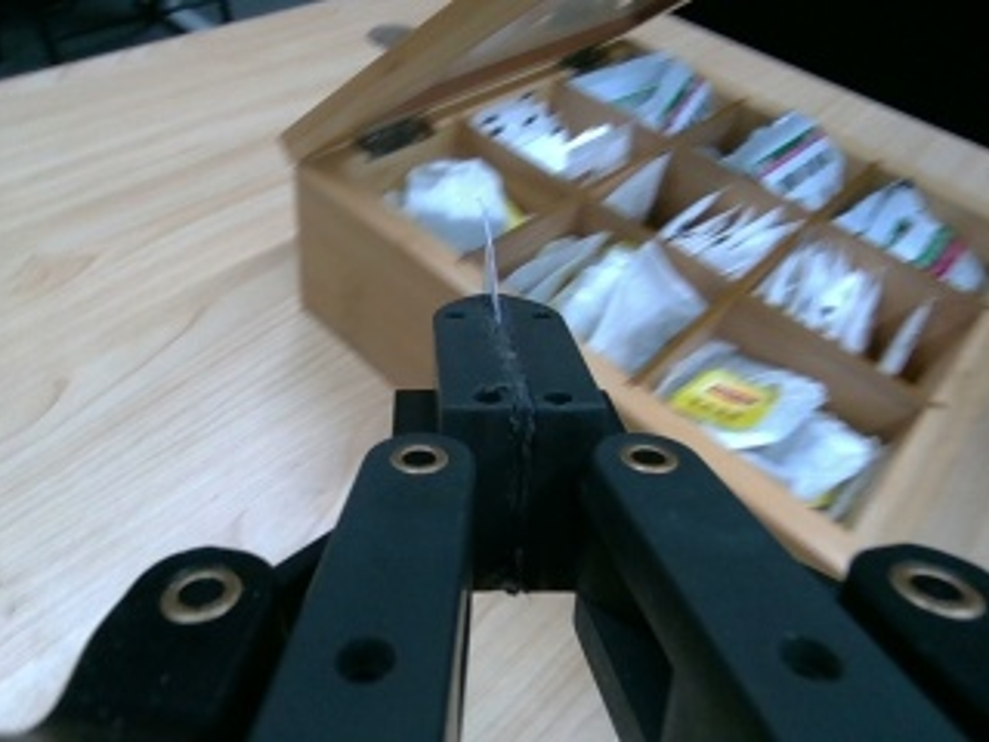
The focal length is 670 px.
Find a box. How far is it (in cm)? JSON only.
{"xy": [415, 131], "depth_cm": 28.0}
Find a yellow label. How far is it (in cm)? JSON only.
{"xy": [721, 397], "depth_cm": 21.6}
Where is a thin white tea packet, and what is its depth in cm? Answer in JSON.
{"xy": [452, 199], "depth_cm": 27.1}
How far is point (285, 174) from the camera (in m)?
0.37
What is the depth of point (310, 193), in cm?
25.5
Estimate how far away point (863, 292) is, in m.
0.26
